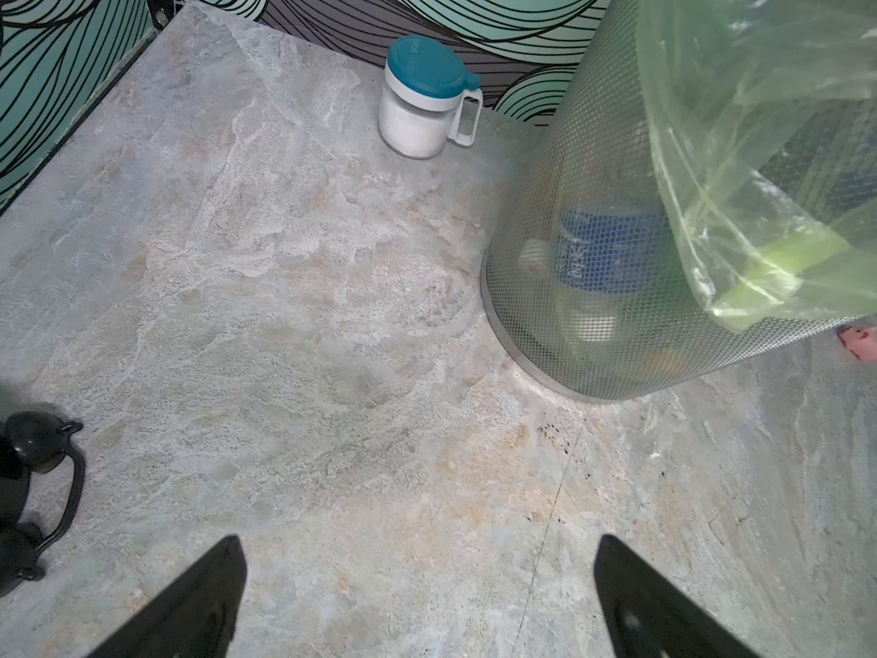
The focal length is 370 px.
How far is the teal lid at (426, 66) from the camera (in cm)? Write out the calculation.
Physical span: about 8.4 cm
Edge pixels: (391, 44), (463, 89)
Span in pixels = sqrt((463 - 391)^2 + (89 - 44)^2) = 85 px
Distance = focal length * physical span / span in pixels = 370 * 8.4 / 85 = 36.6 cm
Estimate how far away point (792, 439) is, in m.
0.399
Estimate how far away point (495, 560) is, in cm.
27.3
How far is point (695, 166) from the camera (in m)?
0.156
